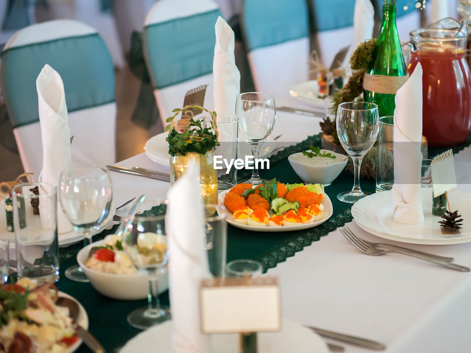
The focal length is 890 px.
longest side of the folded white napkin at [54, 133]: 0.3 m.
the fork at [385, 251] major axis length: 0.2 m.
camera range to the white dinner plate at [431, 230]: 1.4 m.
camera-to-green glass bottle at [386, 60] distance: 1.8 m.
